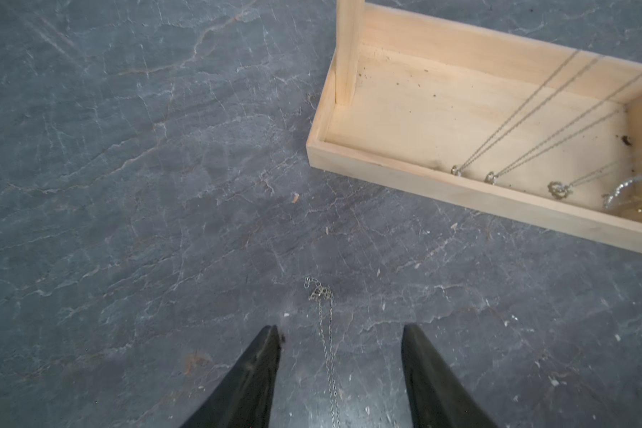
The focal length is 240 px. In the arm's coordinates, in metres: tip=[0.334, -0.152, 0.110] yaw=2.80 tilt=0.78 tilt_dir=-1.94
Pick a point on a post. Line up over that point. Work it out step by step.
Post: at (344, 21)
Spot straight below the gripper: (331, 316)
Offset right in the picture ≈ 0.007 m
Offset up in the picture ≈ 0.182 m
Picture right, in the arm's axes = (cos(yaw), sin(yaw)) = (cos(2.80), sin(2.80)) = (-0.942, 0.335)
Picture up, in the arm's axes = (-sin(yaw), cos(yaw)) = (-0.335, -0.942)
Move = offset right * picture right + offset up * picture up = 0.007 * (-0.942, 0.335) + 0.182 * (-0.335, -0.942) = (-0.068, -0.169) m
Target = tip + move = (0.334, -0.152) + (-0.068, -0.169) = (0.266, -0.321) m
Distance to move = sqrt((-0.068)^2 + (-0.169)^2) = 0.182 m
Lined up to begin with (within 0.02 m)? 0.182 >= 0.02, so no
